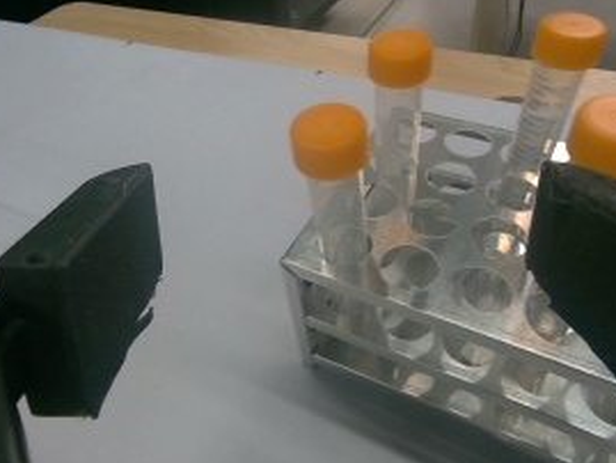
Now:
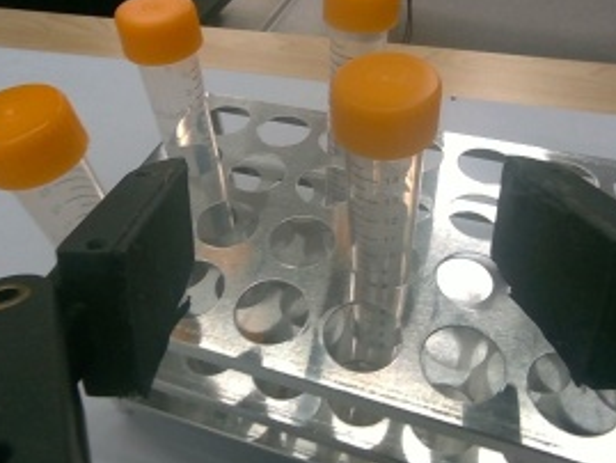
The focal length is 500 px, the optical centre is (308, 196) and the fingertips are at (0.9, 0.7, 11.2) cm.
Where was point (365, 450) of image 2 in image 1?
[532, 409]
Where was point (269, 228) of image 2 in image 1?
[468, 224]
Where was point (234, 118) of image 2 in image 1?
[424, 129]
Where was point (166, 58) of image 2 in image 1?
[404, 82]
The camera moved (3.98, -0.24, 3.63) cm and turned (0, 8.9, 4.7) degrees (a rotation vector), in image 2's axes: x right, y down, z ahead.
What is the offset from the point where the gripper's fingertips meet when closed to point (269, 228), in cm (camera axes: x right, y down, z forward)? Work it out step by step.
In image 1: (468, 224)
Lens distortion: small
Without the rotation = (468, 224) rotated by (0, -8.9, -4.7) degrees = (388, 213)
Shift in x = 388 - 269 = 119 px
Pixels from centre = 388 - 308 = 80 px
Depth = (focal length * move right - pixels from centre * move ahead) / shift = (500 * 3.98 - 80 * 3.63) / 119 = (1990 - 290.4) / 119 = 1699.6 / 119 = 14.3 cm
Right of the camera = (x - centre x) * depth / focal length = (269 - 308) * 14.3 / 500 = -1.1 cm
Down from the camera = (y - centre y) * depth / focal length = (228 - 196) * 14.3 / 500 = 0.9 cm
Offset = (right, down, depth) - fingertips = (-1.1, 0.9, 14.3) - (0.9, 0.7, 11.2) = (-2.0, 0.2, 3.1) cm
If I closed now, would that point be between the fingertips? no
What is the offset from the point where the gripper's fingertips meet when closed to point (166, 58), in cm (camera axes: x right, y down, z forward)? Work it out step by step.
In image 1: (404, 82)
Lens distortion: small
Without the rotation = (404, 82) rotated by (0, -8.9, -4.7) degrees = (316, 80)
Shift in x = 316 - 166 = 150 px
Pixels from centre = 316 - 308 = 8 px
Depth = (focal length * move right - pixels from centre * move ahead) / shift = (500 * 3.98 - 8 * 3.63) / 150 = (1990 - 29.04) / 150 = 1960.96 / 150 = 13.1 cm
Right of the camera = (x - centre x) * depth / focal length = (166 - 308) * 13.1 / 500 = -3.7 cm
Down from the camera = (y - centre y) * depth / focal length = (58 - 196) * 13.1 / 500 = -3.6 cm
Offset = (right, down, depth) - fingertips = (-3.7, -3.6, 13.1) - (0.9, 0.7, 11.2) = (-4.6, -4.3, 1.9) cm
If I closed now, would that point be between the fingertips? no
